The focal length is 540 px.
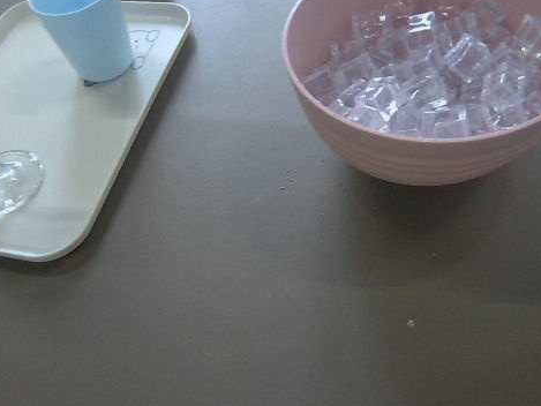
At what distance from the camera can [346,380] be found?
1.067 ft

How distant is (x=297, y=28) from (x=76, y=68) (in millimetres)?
236

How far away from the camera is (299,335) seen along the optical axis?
0.347 m

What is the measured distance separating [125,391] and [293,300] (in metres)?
0.123

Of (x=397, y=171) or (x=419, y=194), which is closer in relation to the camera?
(x=397, y=171)

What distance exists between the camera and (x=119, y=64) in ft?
1.659

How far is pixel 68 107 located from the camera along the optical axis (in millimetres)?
503

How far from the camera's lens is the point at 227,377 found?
13.21 inches

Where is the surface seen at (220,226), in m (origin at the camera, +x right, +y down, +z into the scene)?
(-0.038, 0.018, 0.408)

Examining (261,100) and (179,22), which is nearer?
(261,100)

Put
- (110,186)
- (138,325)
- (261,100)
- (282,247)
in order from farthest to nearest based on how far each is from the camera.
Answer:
(261,100), (110,186), (282,247), (138,325)

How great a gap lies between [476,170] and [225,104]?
0.236m

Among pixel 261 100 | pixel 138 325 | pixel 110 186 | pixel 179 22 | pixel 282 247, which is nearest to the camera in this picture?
pixel 138 325

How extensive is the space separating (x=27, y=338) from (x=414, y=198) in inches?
11.61

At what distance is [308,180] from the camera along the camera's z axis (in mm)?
422

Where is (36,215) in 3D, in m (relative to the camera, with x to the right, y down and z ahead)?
(-0.189, 0.010, 0.433)

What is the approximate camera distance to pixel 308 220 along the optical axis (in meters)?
0.400

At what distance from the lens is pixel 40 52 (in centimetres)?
55.9

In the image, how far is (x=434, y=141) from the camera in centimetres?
30.5

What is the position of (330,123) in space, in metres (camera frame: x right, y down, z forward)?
(0.037, -0.049, 0.336)

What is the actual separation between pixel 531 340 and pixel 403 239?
103 mm

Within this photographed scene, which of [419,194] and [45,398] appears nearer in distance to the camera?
[45,398]

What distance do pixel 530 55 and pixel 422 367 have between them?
22.7 centimetres
